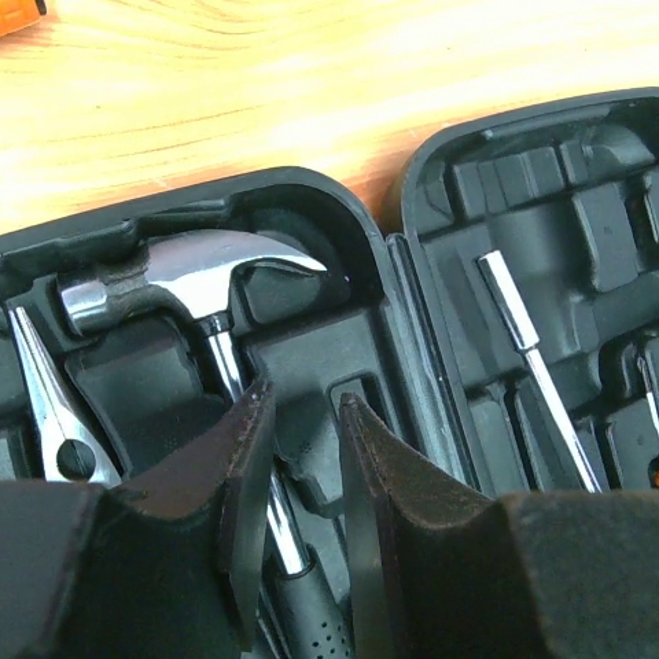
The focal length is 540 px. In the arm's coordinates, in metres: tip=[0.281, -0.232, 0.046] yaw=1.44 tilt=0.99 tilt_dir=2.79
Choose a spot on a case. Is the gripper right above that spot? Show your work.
Case: at (320, 350)
Going straight down, the gripper lands at: (294, 399)
Gap right in the image ≈ 0.008 m
Gap up in the image ≈ 0.014 m
Image right, in the arm's axes = (cos(yaw), sin(yaw)) = (cos(1.44), sin(1.44)) = (0.130, 0.991)
Image up, in the arm's axes = (-sin(yaw), cos(yaw)) = (-0.991, 0.130)
Move = gap right × image right + gap up × image up = 0.008 × (0.130, 0.991) + 0.014 × (-0.991, 0.130) = (-0.013, 0.010) m
New position = tip + move = (0.281, -0.232) + (-0.013, 0.010) = (0.268, -0.222) m
Length of the move = √((-0.013)² + 0.010²) = 0.016 m
Lined up (within 0.02 m)? 0.016 < 0.02, so yes
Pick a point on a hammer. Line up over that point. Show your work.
Hammer: at (197, 282)
Going straight down, the gripper lands at: (294, 399)
Gap right in the image ≈ -0.029 m
Gap up in the image ≈ 0.032 m
Image right, in the arm's axes = (cos(yaw), sin(yaw)) = (cos(1.44), sin(1.44)) = (0.130, 0.991)
Image up, in the arm's axes = (-sin(yaw), cos(yaw)) = (-0.991, 0.130)
Move = gap right × image right + gap up × image up = -0.029 × (0.130, 0.991) + 0.032 × (-0.991, 0.130) = (-0.035, -0.025) m
New position = tip + move = (0.281, -0.232) + (-0.035, -0.025) = (0.246, -0.257) m
Length of the move = √((-0.035)² + (-0.025)²) = 0.043 m
Already lined up (within 0.02 m)? 0.043 ≥ 0.02, so no
